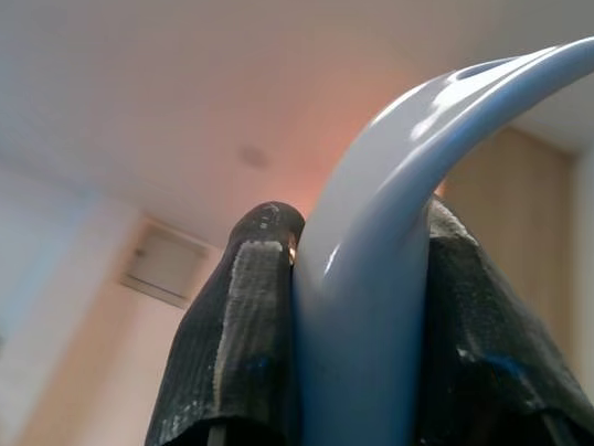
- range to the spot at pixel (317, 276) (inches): 2.5
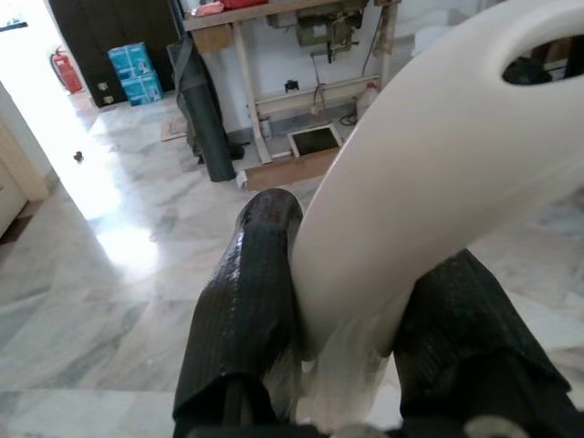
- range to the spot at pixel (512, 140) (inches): 2.5
